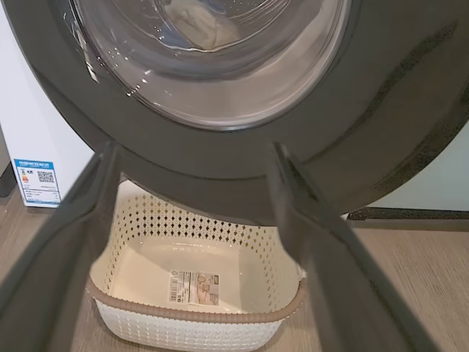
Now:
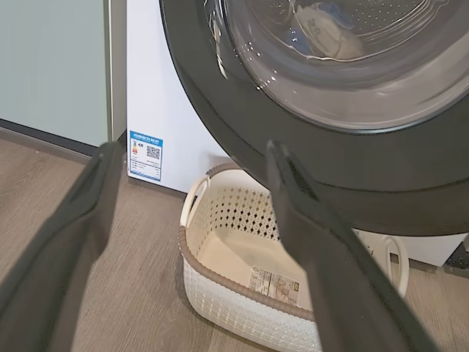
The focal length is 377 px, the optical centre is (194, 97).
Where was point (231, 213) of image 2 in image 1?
[141, 221]
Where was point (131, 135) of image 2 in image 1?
[16, 163]
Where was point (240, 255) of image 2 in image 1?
[156, 262]
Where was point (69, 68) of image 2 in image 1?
out of view
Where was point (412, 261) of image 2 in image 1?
hidden
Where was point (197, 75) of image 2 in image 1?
[69, 89]
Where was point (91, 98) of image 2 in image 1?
out of view
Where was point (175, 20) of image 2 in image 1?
[30, 34]
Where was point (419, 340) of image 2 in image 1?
on the gripper
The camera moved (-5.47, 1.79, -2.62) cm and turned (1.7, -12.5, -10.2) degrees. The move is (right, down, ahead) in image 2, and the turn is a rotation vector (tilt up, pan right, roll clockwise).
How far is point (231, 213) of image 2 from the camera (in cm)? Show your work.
Match in image 1: (141, 221)
Lens distortion: small
Corrected for the turn = (141, 221) rotated by (-1.7, 12.5, 10.2) degrees = (201, 228)
Parallax in x = 201 - 231 = -30 px
Pixels from centre = 201 - 194 = 7 px
Depth = (focal length · move right - pixels from centre · move ahead) / parallax = (377 · (-5.47) - 7 · (-2.62)) / (-30) = (-2062.19 - (-18.34)) / (-30) = -2043.85 / (-30) = 68.1 cm
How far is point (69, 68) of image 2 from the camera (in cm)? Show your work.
Match in image 1: out of view, so can't triangulate
Depth ≈ 66.8 cm
